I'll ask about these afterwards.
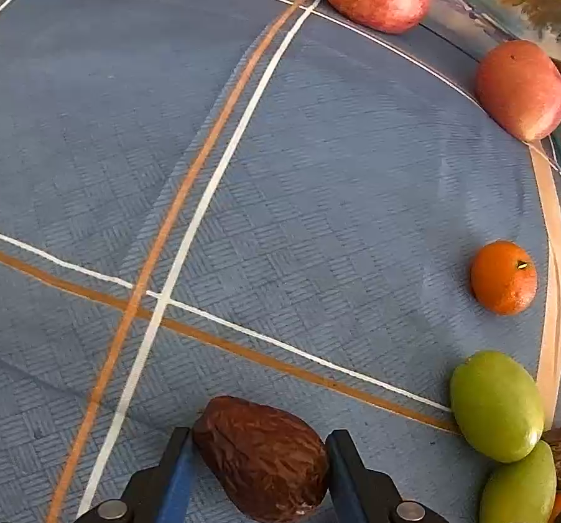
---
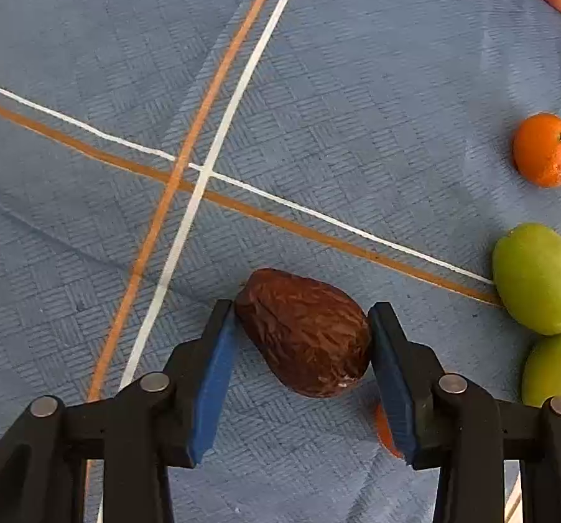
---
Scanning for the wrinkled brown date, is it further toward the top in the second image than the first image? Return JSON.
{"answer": "yes"}

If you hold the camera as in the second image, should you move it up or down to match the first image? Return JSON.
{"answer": "up"}

